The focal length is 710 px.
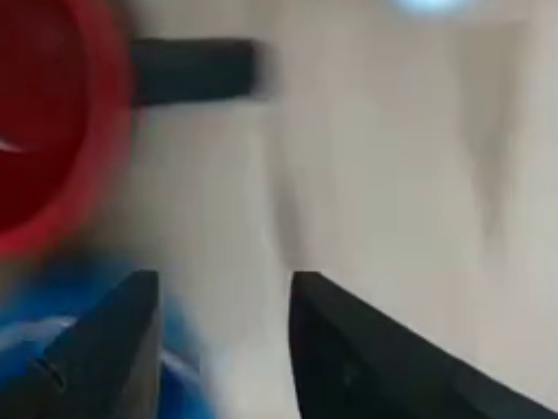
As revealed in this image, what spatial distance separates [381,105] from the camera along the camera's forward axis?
1.097 ft

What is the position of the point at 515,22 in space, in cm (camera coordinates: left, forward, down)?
(-10.6, 33.6, -8.5)

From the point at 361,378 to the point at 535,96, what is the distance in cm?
29.7

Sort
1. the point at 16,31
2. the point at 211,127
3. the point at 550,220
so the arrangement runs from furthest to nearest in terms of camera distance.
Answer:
the point at 550,220 → the point at 211,127 → the point at 16,31

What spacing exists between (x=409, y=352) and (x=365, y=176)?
0.26 m

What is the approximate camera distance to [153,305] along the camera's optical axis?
92mm

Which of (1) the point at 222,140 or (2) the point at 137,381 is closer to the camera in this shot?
(2) the point at 137,381

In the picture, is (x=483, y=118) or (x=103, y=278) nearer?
(x=103, y=278)

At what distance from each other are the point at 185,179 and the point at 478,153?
139 millimetres

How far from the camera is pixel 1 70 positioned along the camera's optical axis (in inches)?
10.14

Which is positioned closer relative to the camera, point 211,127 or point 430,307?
point 211,127

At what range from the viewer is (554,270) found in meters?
0.37

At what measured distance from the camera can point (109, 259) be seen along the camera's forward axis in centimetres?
28.3

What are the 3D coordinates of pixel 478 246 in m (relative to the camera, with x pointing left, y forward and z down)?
(-0.094, 0.359, 0.017)

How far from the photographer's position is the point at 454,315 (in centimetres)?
36.6

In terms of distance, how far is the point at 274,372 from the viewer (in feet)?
1.17

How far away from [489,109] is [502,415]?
0.963 ft

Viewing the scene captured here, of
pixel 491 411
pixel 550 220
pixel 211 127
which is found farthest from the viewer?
pixel 550 220

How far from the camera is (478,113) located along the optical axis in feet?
1.13

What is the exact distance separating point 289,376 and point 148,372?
0.28 m

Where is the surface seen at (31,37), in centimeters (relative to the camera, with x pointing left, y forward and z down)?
(9.5, 25.7, -6.6)

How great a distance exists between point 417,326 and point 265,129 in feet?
0.41

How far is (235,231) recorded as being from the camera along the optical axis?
0.34 meters
